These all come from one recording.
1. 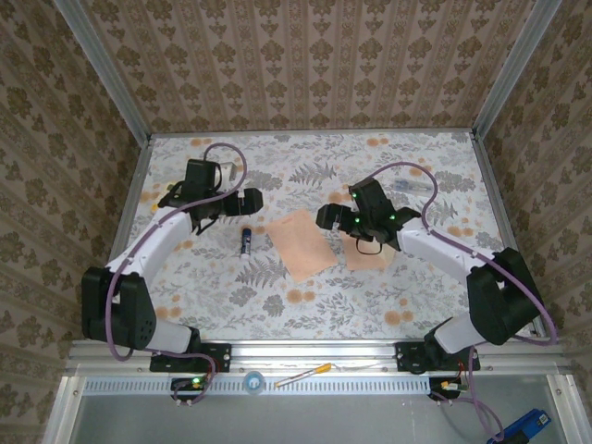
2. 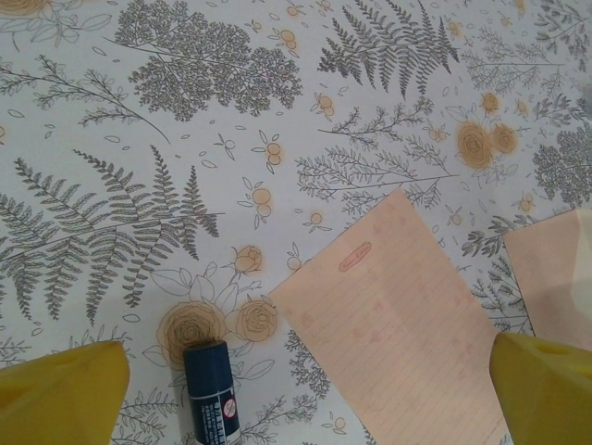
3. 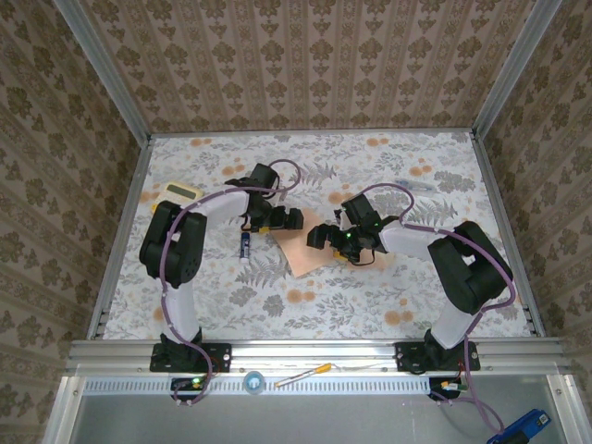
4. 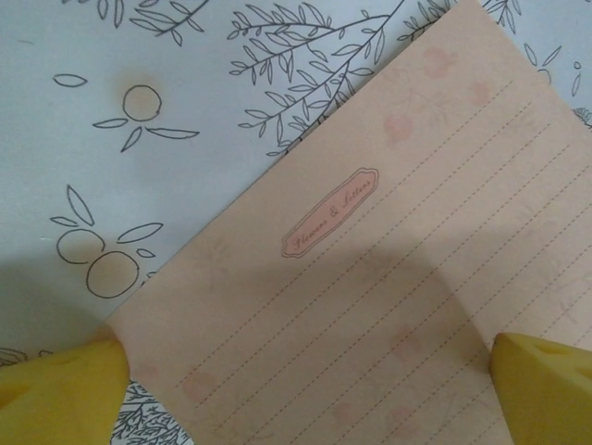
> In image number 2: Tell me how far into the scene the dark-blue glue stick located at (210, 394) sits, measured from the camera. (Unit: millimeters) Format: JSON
{"result_mm": 194}
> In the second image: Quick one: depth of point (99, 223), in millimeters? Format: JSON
{"result_mm": 212}
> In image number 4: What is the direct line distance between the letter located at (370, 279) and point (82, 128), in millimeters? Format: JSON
{"result_mm": 82}
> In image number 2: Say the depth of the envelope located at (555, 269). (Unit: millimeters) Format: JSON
{"result_mm": 342}
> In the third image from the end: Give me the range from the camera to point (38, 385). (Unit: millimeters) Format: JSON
{"result_mm": 70}
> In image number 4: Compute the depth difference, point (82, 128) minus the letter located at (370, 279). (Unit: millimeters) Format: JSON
{"result_mm": -24}
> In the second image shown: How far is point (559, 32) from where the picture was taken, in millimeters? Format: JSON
{"result_mm": 420}
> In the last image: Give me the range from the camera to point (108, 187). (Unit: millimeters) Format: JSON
{"result_mm": 85}
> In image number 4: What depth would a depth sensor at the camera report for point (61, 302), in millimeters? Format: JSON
{"result_mm": 87}
